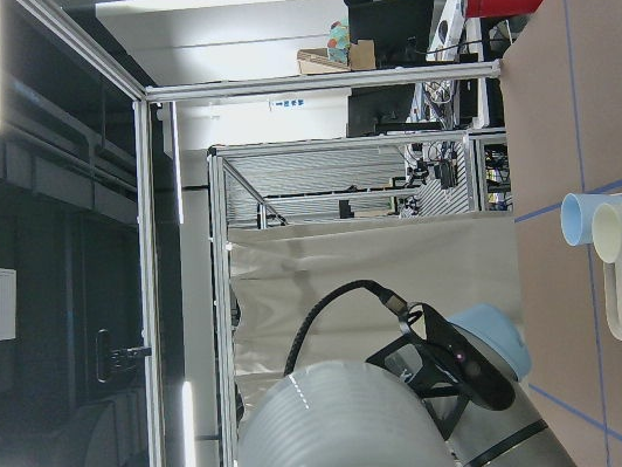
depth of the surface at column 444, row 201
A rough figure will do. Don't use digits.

two hundred thirty-three centimetres

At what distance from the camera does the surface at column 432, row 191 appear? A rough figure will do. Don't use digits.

two hundred sixty centimetres

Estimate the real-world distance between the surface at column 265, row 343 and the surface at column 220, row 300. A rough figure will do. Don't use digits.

twenty-two centimetres

